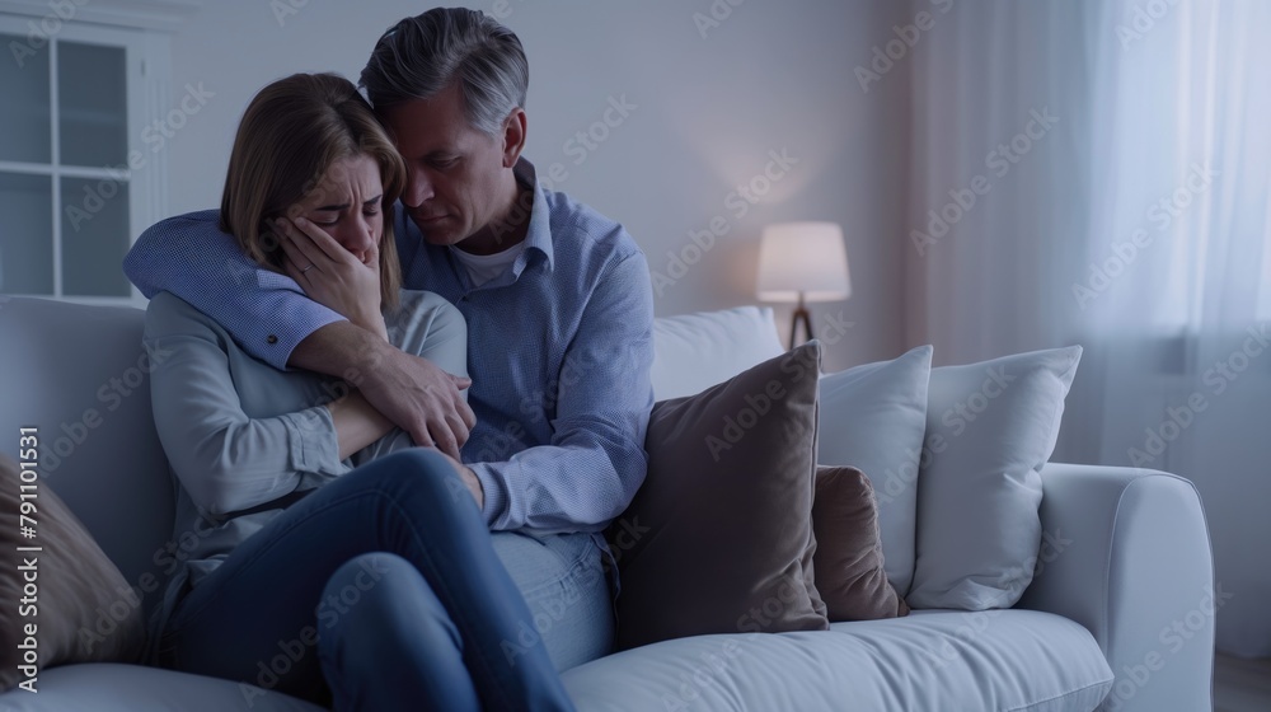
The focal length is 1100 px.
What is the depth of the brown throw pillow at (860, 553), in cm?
166.1
